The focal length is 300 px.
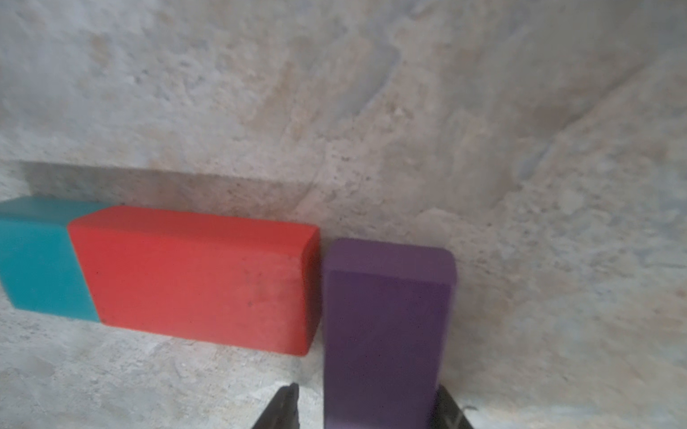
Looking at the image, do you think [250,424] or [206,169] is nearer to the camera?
[206,169]

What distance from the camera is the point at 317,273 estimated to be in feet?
0.267

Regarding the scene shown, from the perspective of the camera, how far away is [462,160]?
2.71 inches

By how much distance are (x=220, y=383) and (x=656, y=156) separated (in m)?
0.145

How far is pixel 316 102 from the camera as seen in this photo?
0.236ft

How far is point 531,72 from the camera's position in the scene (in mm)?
60

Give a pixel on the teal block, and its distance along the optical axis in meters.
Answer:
(32, 259), 0.086 meters

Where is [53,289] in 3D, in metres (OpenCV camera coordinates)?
(-0.081, 0.020, 0.089)

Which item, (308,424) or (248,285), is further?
(308,424)

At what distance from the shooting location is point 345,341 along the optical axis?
0.074m

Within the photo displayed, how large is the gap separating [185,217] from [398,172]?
5.8 cm

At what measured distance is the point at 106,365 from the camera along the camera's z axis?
0.127m

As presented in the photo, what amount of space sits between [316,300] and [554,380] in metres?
0.074

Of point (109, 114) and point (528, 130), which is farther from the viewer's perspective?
point (109, 114)

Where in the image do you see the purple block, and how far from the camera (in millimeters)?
(384, 337), 71 millimeters

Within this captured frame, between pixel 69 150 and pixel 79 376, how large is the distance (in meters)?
0.098

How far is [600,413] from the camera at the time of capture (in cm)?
8.4

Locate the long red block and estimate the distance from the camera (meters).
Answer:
(195,277), 0.076 meters

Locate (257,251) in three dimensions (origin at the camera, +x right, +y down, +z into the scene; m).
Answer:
(-0.020, 0.008, 0.070)

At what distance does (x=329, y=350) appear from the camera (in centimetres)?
7.6
